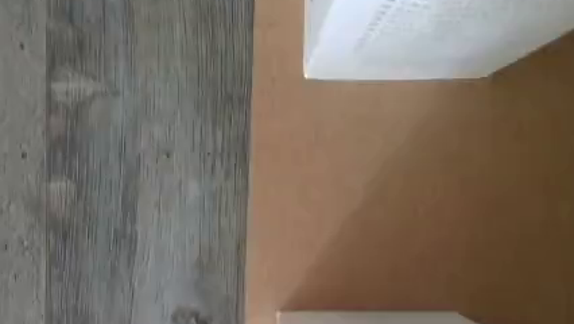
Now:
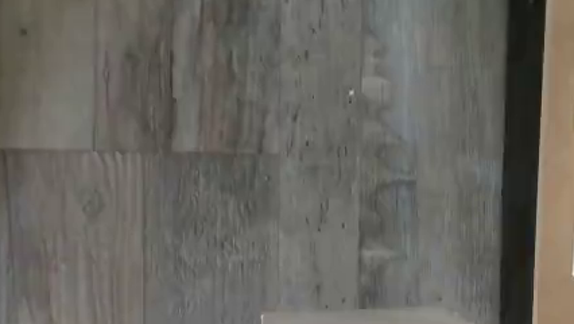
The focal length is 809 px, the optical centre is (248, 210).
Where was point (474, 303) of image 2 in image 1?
[220, 161]
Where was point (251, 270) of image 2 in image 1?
out of view
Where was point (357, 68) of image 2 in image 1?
out of view
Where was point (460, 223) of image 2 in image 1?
[197, 41]
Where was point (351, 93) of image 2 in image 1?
out of view
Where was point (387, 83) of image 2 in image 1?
out of view
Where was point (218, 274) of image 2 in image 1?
out of view
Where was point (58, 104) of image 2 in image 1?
out of view
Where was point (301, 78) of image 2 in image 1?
out of view
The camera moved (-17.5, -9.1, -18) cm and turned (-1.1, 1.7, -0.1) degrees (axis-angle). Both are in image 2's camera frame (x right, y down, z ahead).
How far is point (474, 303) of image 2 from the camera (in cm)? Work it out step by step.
Match in image 1: (220, 161)
Lens distortion: small
Corrected for the turn = (220, 161) rotated by (1.1, -1.7, 0.1) degrees = (196, 145)
Shift in x = 196 - 474 = -278 px
Pixels from centre = 196 - 248 = -52 px
Depth = (focal length * move right - pixels from centre * move ahead) / shift = (809 * (-17.5) - (-52) * (-18)) / (-278) = (-14157.5 - 936) / (-278) = -15093.5 / (-278) = 54.3 cm
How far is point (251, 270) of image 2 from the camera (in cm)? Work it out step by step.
Match in image 1: out of view, so can't triangulate
Estimated depth ~ 53.7 cm
